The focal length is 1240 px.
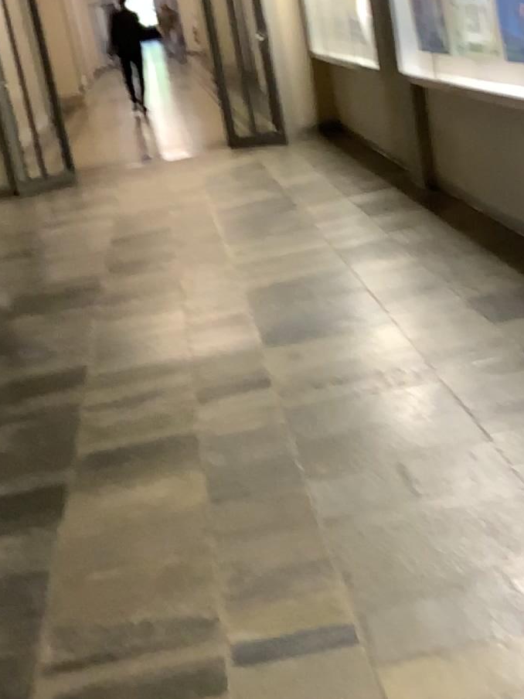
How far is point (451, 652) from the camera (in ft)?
8.77

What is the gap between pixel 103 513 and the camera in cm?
382

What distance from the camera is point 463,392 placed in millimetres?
4279

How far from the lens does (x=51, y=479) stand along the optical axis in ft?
13.8

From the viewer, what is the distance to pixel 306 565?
3215 millimetres

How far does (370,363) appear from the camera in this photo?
4752mm

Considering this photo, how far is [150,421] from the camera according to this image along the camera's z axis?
4.59 meters

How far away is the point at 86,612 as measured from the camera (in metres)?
3.17
